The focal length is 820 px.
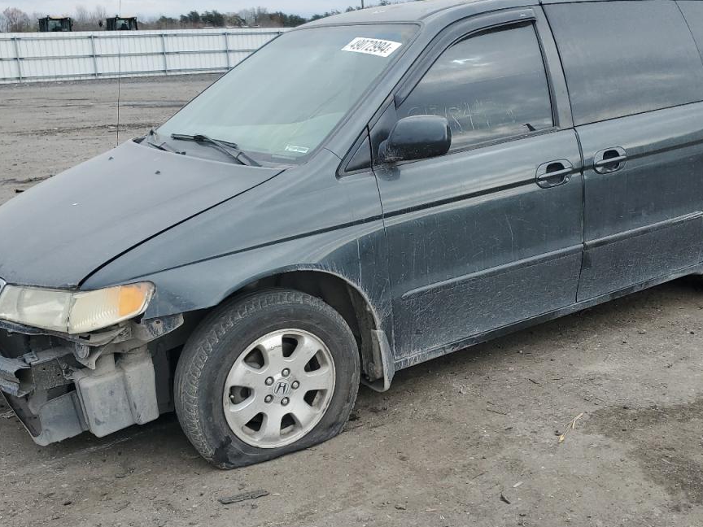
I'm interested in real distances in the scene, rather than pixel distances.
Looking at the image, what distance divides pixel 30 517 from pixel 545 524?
75.4 inches

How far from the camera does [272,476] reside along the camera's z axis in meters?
3.35

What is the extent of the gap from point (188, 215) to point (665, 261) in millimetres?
2803

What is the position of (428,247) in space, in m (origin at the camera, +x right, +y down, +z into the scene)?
(0.35, -0.07, 3.69)

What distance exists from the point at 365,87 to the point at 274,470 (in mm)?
1727

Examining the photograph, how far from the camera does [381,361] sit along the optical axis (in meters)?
3.67

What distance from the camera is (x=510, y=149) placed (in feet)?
12.8

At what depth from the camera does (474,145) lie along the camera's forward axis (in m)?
3.84

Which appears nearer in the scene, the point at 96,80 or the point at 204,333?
the point at 204,333

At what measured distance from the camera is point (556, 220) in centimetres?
405

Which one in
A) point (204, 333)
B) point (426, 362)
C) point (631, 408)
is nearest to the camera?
point (204, 333)

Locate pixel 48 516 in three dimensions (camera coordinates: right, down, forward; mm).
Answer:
(-1138, 953, 3160)

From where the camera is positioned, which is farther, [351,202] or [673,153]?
[673,153]

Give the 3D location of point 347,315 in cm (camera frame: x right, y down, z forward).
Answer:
(-2, 23, 371)

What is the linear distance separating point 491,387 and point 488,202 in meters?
0.95

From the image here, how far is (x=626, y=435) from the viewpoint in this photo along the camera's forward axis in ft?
11.6

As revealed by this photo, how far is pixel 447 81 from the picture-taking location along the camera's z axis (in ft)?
12.5

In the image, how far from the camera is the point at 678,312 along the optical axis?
16.3 ft

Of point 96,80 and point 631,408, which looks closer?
point 631,408

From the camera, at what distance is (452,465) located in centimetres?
336

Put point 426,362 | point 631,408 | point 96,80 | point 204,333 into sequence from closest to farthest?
point 204,333 → point 631,408 → point 426,362 → point 96,80

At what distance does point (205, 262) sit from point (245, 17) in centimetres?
5311

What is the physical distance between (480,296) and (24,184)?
25.3ft
